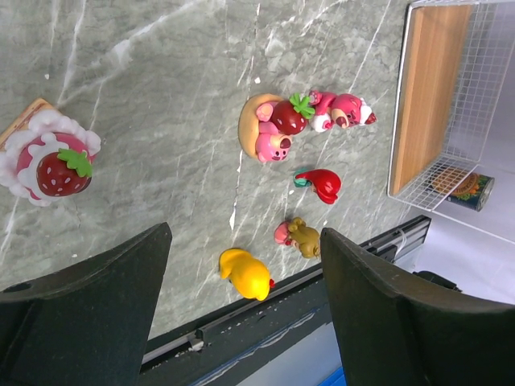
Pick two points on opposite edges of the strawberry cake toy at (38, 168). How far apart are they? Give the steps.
Real size ≈ 5.0 cm
Opposite edges: (21, 196), (71, 119)
Size in the image = √((71 − 21)² + (196 − 119)²) = 92 px
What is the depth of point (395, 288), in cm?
7.7
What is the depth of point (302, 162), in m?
0.372
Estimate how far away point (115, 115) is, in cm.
21.7
